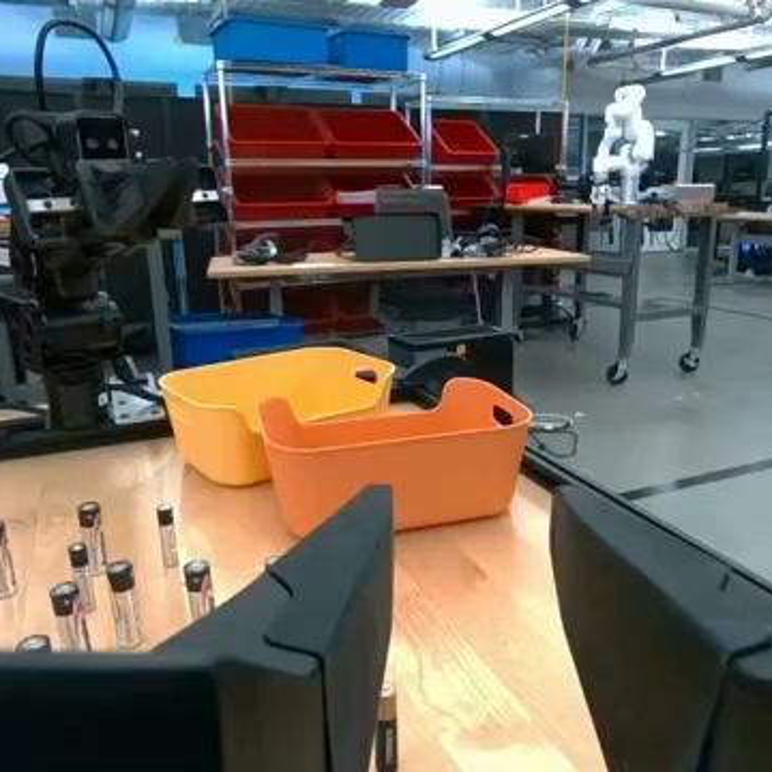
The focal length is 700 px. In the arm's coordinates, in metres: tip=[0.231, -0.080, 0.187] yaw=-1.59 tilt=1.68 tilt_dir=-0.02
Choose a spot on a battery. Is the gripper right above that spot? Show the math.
Battery: pixel (119, 569)
Going straight down, the gripper lands: below the picture
Gap right in the picture ≈ -0.179 m
Gap up in the picture ≈ 0.245 m
Picture right, in the arm's axes = (cos(yaw), sin(yaw)) = (cos(-1.59), sin(-1.59)) = (-0.019, -1.000)
Picture up, in the arm's axes = (-sin(yaw), cos(yaw)) = (1.000, -0.019)
Move = gap right * picture right + gap up * picture up = -0.179 * (-0.019, -1.000) + 0.245 * (1.000, -0.019) = (0.248, 0.174) m
New position = tip + move = (0.231, -0.080) + (0.248, 0.174) = (0.479, 0.094) m
Length of the move = sqrt(0.248^2 + 0.174^2) = 0.303 m
Lined up (within 0.02 m)? 0.303 >= 0.02, so no
